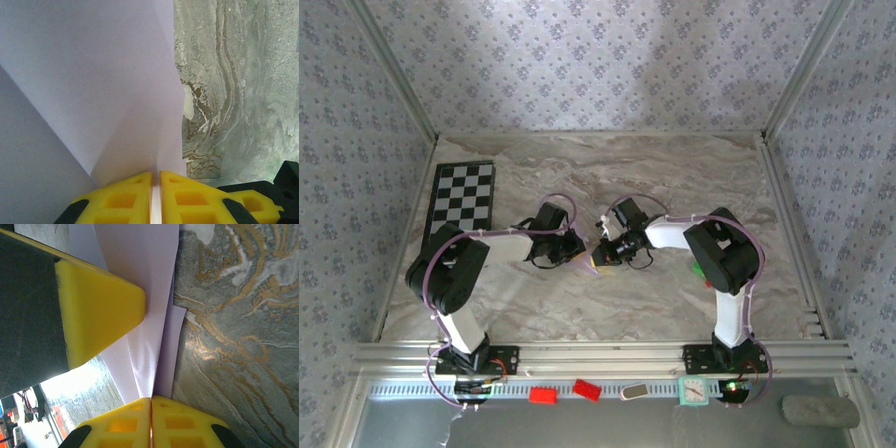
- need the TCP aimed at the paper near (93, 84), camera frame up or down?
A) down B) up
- B)
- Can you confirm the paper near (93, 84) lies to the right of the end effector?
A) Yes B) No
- B)
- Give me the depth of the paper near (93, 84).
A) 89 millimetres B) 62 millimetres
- B)
